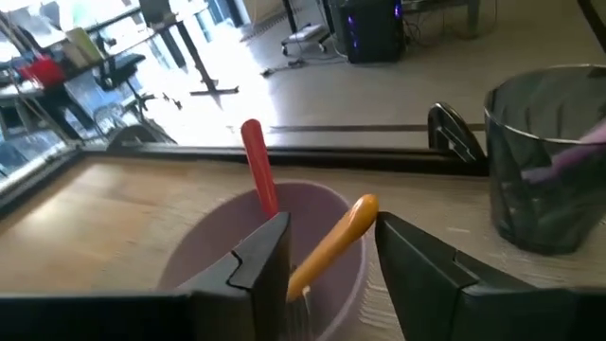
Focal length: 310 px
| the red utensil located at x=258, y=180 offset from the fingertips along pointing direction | 5.6 inches |
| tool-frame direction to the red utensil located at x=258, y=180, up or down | down |
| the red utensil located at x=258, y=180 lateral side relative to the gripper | left |
